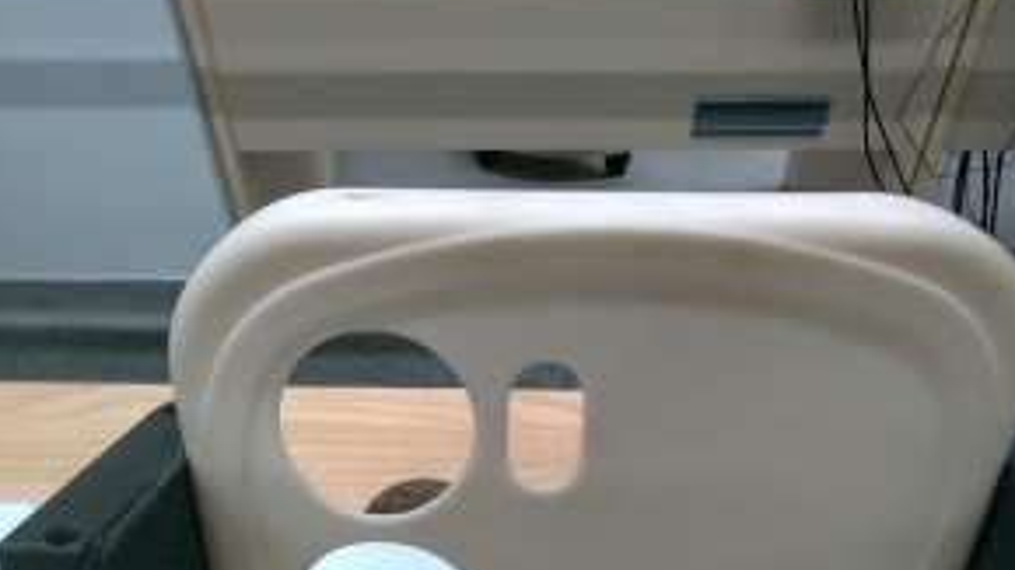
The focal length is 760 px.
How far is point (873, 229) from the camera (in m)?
0.07
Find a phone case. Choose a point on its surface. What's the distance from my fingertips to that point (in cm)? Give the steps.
Where the fingertips would meet: pixel (565, 417), depth ≈ 11.2 cm
Phone case: pixel (607, 480), depth ≈ 7.6 cm
Ahead = object depth − fingertip depth = 7.6 − 11.2 = -3.6 cm
Right of the fingertips ≈ 0.1 cm
Down from the fingertips ≈ 0.4 cm
Total distance = √(ahead² + right² + down²) = √((-3.6)² + 0.1² + 0.4²) = 3.6 cm
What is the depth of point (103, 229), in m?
1.40
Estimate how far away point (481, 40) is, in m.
1.19
